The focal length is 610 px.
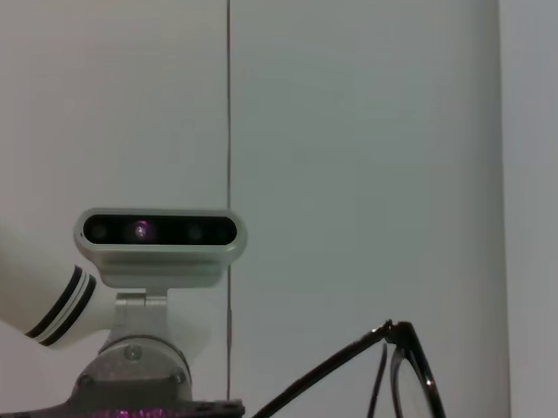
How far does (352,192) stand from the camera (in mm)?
784

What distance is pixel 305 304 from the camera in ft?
2.53

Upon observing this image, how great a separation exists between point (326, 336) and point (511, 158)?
1.131 feet

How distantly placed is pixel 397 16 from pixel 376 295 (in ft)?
1.17

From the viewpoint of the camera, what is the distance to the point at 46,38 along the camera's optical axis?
2.271ft

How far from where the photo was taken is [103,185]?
0.71 meters

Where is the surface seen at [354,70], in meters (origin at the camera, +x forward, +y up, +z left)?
(0.772, 0.175, -0.096)

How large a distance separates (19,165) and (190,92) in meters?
0.21

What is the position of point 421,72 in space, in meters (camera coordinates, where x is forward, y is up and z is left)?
(0.793, 0.177, -0.185)

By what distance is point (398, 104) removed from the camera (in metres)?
0.79

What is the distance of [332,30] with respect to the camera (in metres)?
0.76

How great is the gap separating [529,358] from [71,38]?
68.6cm

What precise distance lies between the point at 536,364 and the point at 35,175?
0.65m

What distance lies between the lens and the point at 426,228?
810 millimetres

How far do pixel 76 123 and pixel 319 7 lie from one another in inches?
12.61

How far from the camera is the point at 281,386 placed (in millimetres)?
767

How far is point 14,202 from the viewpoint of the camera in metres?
0.69

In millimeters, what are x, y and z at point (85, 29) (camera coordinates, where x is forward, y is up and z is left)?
(701, 201, 216)
